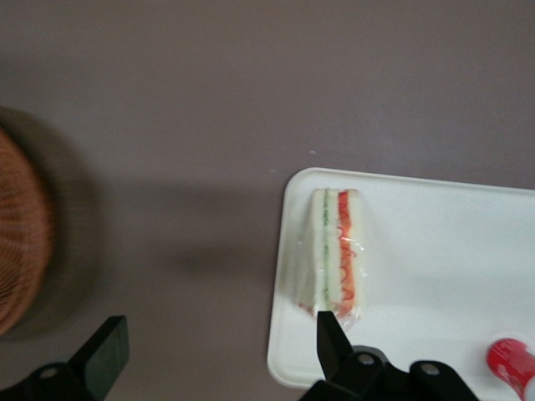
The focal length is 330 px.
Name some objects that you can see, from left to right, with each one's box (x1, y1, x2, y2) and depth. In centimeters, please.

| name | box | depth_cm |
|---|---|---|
| brown wicker basket | [0, 128, 53, 335] | 37.7 |
| white tray | [268, 168, 535, 401] | 37.6 |
| wrapped sandwich | [297, 189, 363, 328] | 29.9 |
| red bottle | [487, 338, 535, 401] | 35.7 |

